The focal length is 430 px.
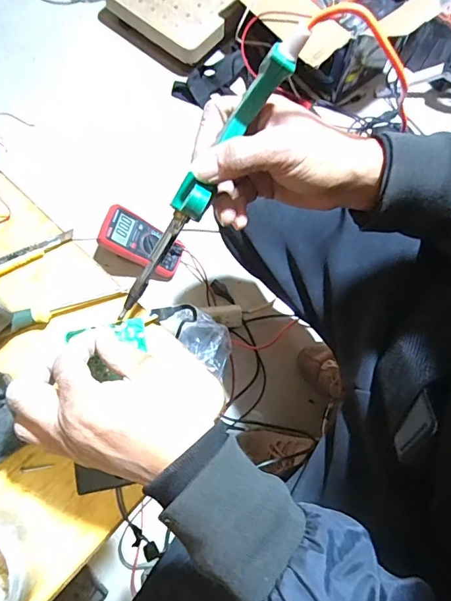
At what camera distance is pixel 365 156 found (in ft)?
1.07

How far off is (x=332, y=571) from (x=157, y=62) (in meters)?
1.21

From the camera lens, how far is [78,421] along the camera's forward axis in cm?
25.7

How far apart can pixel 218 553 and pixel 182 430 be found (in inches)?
2.84

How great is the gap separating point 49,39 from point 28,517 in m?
1.26

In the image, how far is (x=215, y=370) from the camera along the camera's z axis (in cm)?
83.9

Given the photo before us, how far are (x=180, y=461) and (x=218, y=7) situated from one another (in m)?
1.13

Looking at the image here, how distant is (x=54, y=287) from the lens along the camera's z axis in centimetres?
40.3

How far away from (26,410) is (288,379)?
0.72 m

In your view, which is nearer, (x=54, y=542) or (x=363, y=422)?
(x=54, y=542)

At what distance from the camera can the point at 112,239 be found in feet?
2.87

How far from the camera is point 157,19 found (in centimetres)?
104.1

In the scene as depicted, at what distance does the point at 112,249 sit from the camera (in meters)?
0.89

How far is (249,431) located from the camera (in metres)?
0.85

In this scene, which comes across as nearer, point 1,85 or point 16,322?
point 16,322

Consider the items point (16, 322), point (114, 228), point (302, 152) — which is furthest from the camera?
point (114, 228)

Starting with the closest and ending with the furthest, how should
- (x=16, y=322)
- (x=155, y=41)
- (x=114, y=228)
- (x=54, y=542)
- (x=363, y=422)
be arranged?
(x=54, y=542), (x=16, y=322), (x=363, y=422), (x=114, y=228), (x=155, y=41)

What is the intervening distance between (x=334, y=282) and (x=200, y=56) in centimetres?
80.2

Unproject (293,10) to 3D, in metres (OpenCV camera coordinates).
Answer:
(0.146, -0.621, 0.946)

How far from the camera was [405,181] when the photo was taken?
0.32 metres

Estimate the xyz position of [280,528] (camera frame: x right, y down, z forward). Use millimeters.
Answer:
(32, 132, 250)

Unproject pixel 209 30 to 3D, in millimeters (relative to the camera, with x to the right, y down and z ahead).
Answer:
(-38, -644, 1048)

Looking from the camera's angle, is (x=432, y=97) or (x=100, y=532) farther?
(x=432, y=97)
